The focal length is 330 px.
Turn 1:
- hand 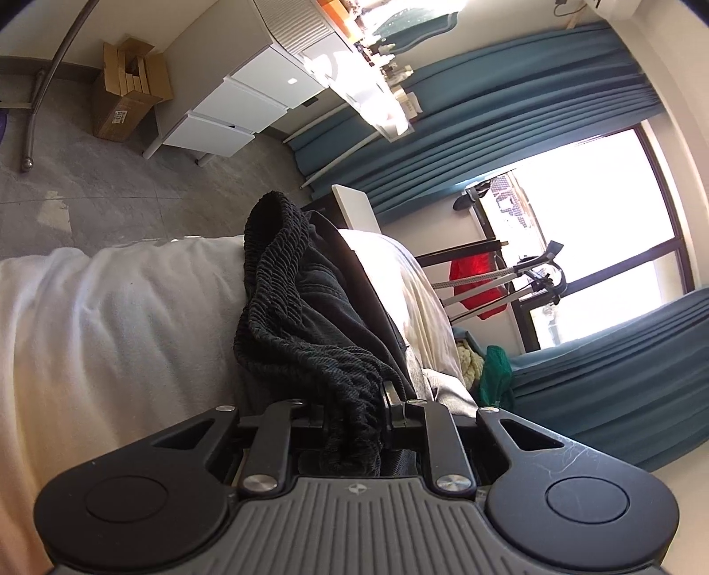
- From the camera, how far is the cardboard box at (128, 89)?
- 0.67m.
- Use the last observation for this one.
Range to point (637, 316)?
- 1.50m.
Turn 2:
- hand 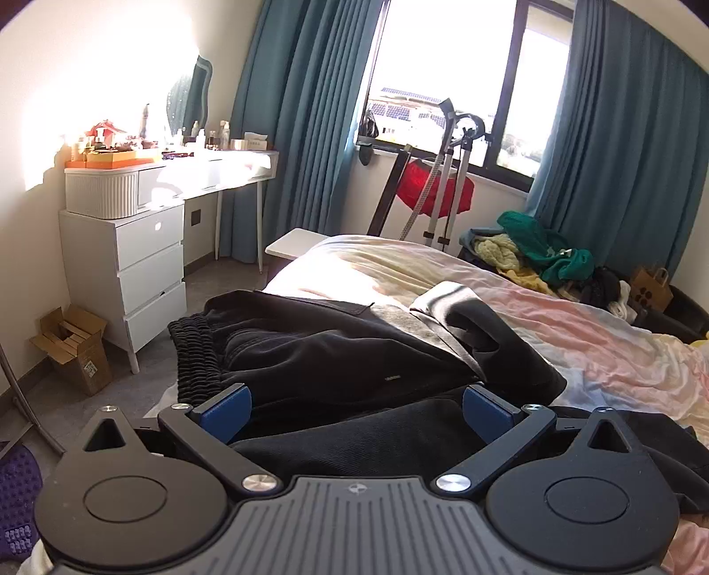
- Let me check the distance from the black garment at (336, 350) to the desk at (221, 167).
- 1.29m.
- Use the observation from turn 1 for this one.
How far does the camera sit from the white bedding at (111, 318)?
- 0.18m.
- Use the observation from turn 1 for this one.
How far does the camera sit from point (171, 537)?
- 0.04m.
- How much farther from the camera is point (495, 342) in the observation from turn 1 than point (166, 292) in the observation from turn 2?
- 0.79m.
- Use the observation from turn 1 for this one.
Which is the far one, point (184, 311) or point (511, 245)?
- Point (511, 245).
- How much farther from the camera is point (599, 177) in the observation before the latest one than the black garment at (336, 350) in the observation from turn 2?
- 1.28m.
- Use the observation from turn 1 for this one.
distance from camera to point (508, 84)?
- 1.52m.
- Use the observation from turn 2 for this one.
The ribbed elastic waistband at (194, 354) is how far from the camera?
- 0.34m.
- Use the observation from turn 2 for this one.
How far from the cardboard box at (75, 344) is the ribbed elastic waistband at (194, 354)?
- 0.99m.
